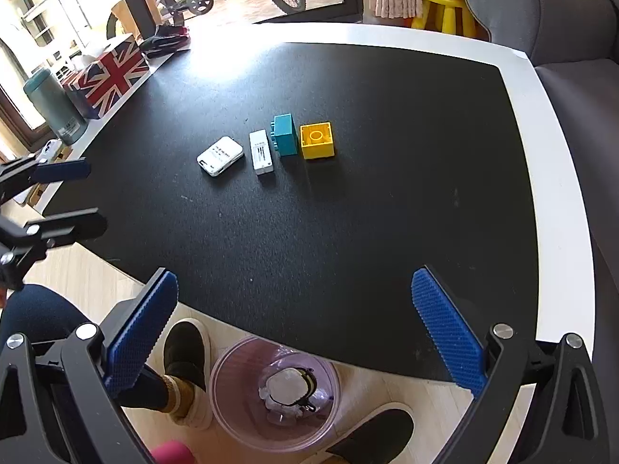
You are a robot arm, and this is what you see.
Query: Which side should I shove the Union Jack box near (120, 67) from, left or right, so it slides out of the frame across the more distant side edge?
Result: Left
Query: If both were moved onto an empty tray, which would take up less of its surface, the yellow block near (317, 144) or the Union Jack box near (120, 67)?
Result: The yellow block
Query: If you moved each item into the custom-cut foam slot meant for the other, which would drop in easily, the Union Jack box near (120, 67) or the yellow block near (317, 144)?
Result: The yellow block
